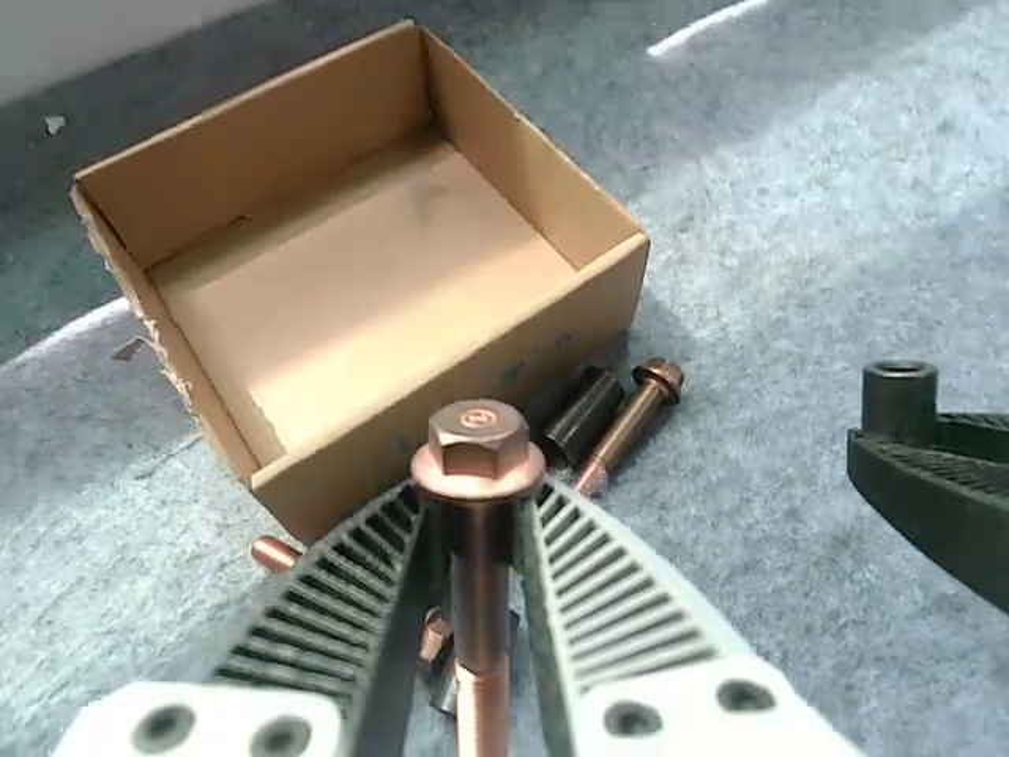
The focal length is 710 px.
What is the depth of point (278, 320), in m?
0.291
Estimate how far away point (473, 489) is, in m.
0.116
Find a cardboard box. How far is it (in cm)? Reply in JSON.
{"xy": [358, 248], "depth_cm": 30.9}
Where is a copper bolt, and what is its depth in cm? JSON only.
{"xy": [659, 377], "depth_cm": 25.9}
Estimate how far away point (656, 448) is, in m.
0.261
